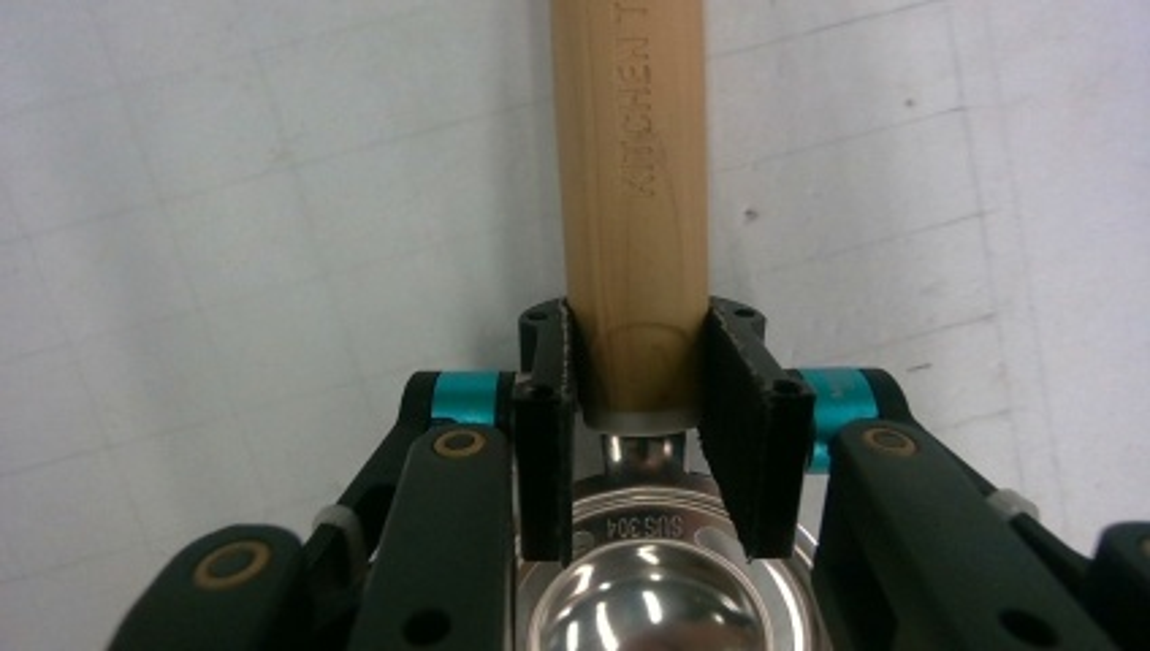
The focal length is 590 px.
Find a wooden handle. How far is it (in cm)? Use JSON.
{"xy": [625, 42], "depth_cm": 7.6}
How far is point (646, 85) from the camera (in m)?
0.077
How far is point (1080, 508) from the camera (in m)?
0.119
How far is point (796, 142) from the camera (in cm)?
10.5
